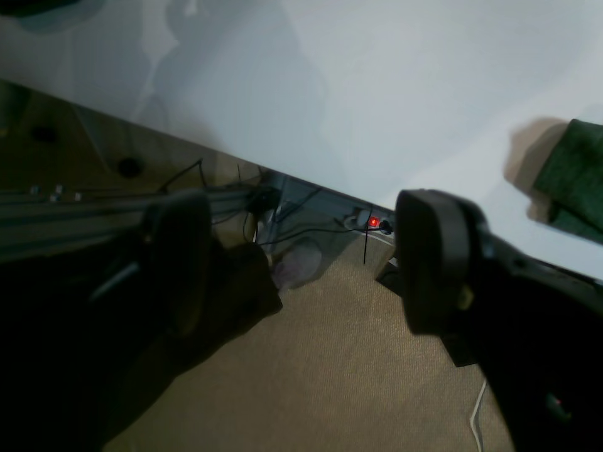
Q1. The surface at 85,193 and the surface at 348,337: which of them is farther from the lens?
A1. surface at 348,337

Q2. Between the surface at 61,179 and the surface at 468,69, what's closest to the camera?
A2. surface at 468,69

Q3. Estimate how far from the lens the surface at 78,148 is. (Unit: centimetres) Leave out the unit.
A3. 127.3

Q4. Between the surface at 384,414 and the surface at 600,160, which is further from where the shot was taken?
A4. surface at 384,414

Q5. What's the as-the-crow-flies distance from the surface at 468,69 to the surface at 61,179 in centimetres? Leave out the unit.
A5. 150.9

Q6. If I drew a straight line from the surface at 85,193 to the surface at 384,414, how long would it be in centimetres? Leave out the unit.
A6. 104.3

Q7. What is the direct line distance between the surface at 348,337 and the surface at 600,160 in centimetres? Leave out the unit.
A7. 98.0

